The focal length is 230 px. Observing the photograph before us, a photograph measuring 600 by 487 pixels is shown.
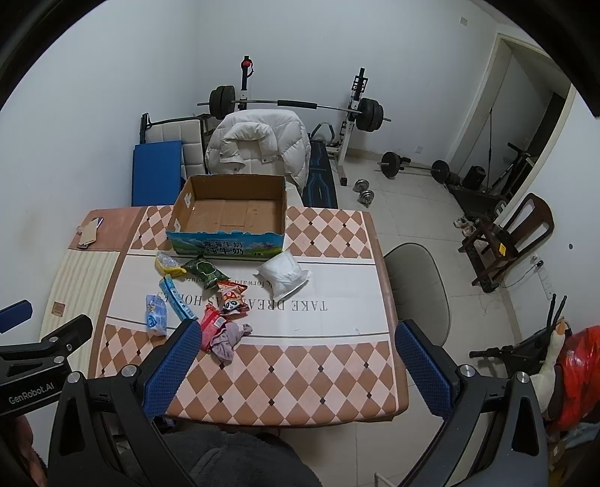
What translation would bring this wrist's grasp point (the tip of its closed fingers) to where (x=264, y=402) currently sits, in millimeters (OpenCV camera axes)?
(-77, 301, 316)

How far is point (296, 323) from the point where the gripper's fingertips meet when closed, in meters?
0.463

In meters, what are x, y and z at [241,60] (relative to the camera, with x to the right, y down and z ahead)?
(-0.514, -1.760, 1.502)

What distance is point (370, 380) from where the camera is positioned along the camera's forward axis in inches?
19.55

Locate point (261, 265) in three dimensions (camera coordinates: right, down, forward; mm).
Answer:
(-95, 30, 608)

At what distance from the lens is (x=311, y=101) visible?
190.6 centimetres

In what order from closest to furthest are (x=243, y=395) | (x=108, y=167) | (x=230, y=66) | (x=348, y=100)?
(x=243, y=395)
(x=108, y=167)
(x=230, y=66)
(x=348, y=100)

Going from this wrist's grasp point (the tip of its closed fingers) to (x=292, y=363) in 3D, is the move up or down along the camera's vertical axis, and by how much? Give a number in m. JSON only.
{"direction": "down", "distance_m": 0.223}

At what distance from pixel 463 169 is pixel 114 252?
3621 mm

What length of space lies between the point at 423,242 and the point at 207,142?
1.809 metres

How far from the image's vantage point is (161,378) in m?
0.071

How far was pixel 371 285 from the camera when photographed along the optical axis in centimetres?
65.9

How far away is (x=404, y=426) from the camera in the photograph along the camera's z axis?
92.8 centimetres

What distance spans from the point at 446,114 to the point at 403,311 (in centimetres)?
258.1

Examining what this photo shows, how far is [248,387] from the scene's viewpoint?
46.2cm

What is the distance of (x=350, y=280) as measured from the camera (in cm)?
66.1

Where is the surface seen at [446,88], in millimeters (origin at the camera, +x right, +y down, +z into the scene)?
(1597, -1792, 1614)

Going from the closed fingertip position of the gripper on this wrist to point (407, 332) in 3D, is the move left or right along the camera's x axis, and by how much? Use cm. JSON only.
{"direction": "right", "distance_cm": 5.3}

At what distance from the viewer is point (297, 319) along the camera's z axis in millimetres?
575

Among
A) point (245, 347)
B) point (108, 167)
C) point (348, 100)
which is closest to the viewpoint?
point (245, 347)

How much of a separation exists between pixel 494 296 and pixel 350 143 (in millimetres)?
2173

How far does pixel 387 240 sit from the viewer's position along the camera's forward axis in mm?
1734

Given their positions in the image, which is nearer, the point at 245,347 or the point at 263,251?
the point at 245,347

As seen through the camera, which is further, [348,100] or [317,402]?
[348,100]

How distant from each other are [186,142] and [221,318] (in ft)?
3.535

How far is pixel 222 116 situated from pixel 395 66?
5.627ft

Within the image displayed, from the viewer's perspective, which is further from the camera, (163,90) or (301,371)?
(163,90)
